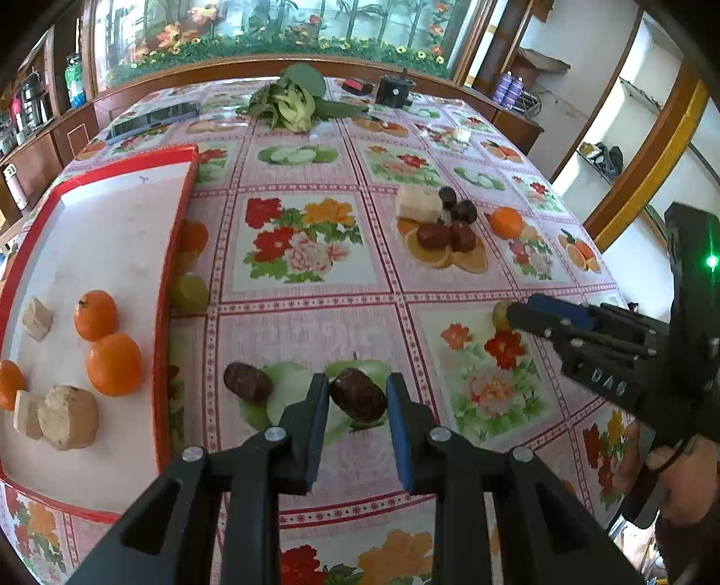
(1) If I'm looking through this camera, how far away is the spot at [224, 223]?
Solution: 7.6 inches
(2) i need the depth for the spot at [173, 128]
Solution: 10.6 inches
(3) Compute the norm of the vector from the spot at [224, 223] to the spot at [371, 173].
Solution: 6.2 inches
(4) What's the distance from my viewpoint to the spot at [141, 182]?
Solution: 7.8 inches
